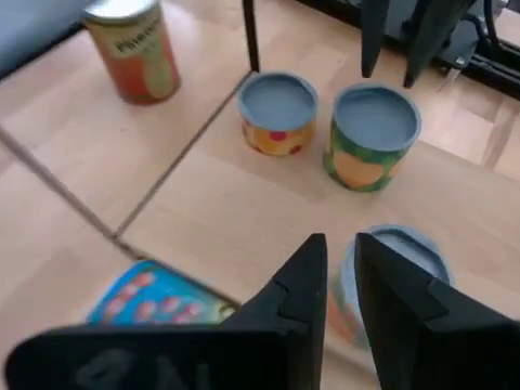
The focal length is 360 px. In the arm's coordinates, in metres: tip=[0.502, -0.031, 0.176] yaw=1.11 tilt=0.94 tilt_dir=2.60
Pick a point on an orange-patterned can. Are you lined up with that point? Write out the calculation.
Orange-patterned can: at (124, 22)
Spot straight below the gripper: (295, 355)
Offset right in the picture ≈ -0.156 m
Offset up in the picture ≈ 0.226 m
Picture right, in the arm's axes = (cos(yaw), sin(yaw)) = (cos(1.11), sin(1.11)) = (0.445, 0.896)
Picture up, in the arm's axes = (-sin(yaw), cos(yaw)) = (-0.896, 0.445)
Move = offset right · picture right + offset up · picture up = -0.156 · (0.445, 0.896) + 0.226 · (-0.896, 0.445) = (-0.272, -0.039) m
Target = tip + move = (0.502, -0.031) + (-0.272, -0.039) = (0.230, -0.070) m
Distance to move = √((-0.272)² + (-0.039)²) = 0.275 m
Lined up (within 0.02 m)? 0.275 ≥ 0.02, so no
